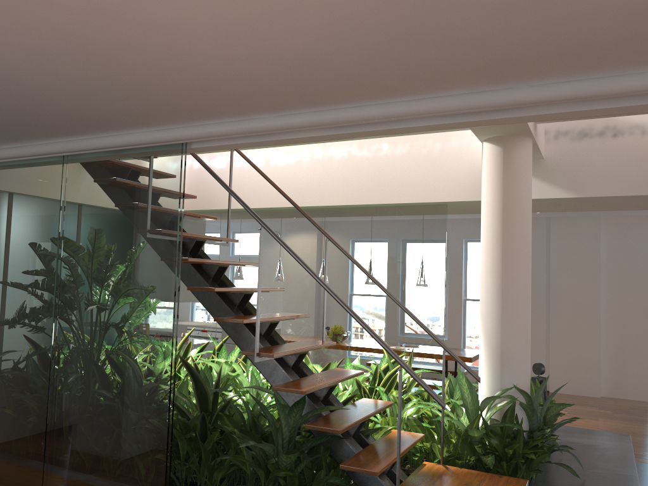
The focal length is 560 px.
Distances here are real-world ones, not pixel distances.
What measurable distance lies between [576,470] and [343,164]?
119 inches

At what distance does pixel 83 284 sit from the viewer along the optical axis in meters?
3.25

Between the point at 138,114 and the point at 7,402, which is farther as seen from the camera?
the point at 7,402

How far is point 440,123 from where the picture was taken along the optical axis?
2.43m

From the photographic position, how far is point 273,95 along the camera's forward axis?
92.7 inches

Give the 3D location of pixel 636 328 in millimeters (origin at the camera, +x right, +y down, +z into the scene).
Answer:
(4526, 1243, 8134)

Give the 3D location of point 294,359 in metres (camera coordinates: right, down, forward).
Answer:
(-0.17, 0.67, 3.25)

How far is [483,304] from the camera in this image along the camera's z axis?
3756 millimetres

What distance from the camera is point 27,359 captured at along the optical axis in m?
3.42

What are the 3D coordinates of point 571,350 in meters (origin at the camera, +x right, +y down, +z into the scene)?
(3.70, 1.60, 8.38)

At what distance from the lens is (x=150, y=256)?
9.96 ft

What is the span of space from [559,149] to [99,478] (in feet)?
12.7

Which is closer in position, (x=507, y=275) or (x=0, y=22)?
(x=0, y=22)

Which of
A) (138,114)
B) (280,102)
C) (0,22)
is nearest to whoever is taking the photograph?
(0,22)

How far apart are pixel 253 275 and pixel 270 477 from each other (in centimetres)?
305

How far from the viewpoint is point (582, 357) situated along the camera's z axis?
8303 millimetres

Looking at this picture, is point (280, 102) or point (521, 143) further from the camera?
point (521, 143)

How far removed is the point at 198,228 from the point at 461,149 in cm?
291

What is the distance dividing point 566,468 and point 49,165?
3697mm

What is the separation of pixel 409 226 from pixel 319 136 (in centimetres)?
243

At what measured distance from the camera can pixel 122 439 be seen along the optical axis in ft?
9.93

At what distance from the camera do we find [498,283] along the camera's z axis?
3.67 m

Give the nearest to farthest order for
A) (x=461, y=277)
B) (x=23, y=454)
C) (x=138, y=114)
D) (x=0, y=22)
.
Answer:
(x=0, y=22) → (x=138, y=114) → (x=23, y=454) → (x=461, y=277)
